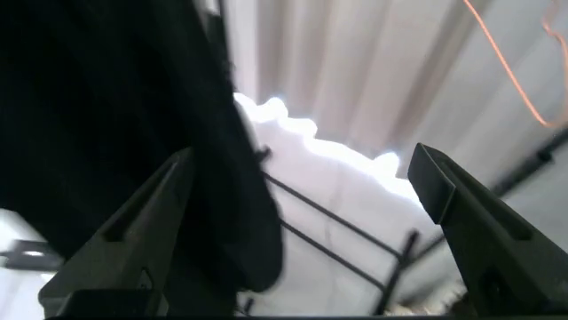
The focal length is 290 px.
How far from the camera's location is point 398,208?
47.35 inches

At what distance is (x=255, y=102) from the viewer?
152.1 cm

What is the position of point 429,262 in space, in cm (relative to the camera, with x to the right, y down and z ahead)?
(55.8, 38.8, 107.8)

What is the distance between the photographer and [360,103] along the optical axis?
1.179 m

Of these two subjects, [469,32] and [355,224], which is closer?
[469,32]

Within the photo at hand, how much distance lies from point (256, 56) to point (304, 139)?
44.4 cm

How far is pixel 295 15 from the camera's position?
1.111 metres

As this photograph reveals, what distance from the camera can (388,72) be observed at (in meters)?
1.013

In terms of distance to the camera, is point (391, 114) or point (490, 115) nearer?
point (490, 115)

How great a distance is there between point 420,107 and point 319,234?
0.609 m

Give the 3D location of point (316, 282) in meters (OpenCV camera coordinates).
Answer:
(0.125, 0.442, 1.036)

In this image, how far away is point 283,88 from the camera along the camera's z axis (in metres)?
1.425

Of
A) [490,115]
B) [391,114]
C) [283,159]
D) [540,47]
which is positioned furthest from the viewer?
[283,159]

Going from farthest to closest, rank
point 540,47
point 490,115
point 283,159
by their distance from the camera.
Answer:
point 283,159
point 490,115
point 540,47

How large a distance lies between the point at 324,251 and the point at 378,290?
0.231 m

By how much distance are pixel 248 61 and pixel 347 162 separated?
0.675m

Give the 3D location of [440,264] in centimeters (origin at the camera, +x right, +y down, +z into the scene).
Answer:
(60.3, 39.6, 107.8)

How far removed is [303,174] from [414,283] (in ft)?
1.971

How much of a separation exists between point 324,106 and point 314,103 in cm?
7.6

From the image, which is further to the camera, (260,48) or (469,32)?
(260,48)

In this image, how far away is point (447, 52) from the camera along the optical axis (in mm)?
858

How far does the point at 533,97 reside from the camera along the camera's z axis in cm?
79.7

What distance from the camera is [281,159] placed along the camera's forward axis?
4.391 feet
